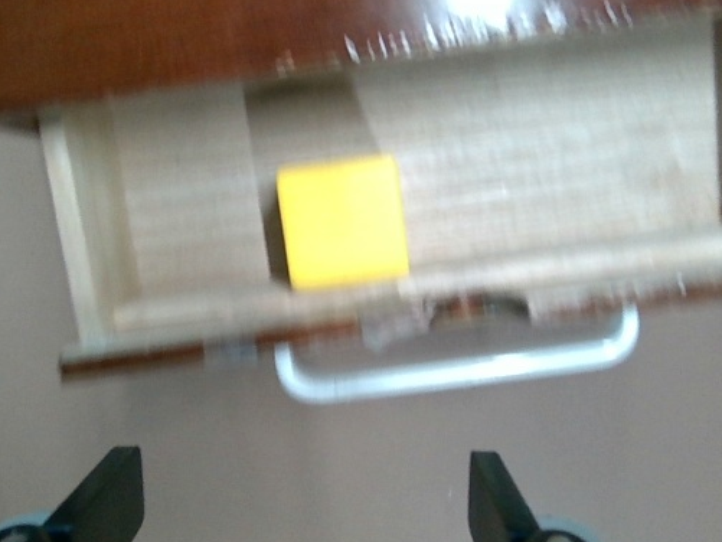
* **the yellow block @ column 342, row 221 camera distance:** 8.9 in
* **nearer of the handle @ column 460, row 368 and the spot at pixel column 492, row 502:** the spot at pixel column 492, row 502
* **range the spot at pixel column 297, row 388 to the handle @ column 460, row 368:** 3.0 in
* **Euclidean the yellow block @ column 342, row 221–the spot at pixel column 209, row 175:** 3.3 in
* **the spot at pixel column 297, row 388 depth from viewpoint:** 10.0 in
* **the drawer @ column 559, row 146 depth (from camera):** 10.7 in
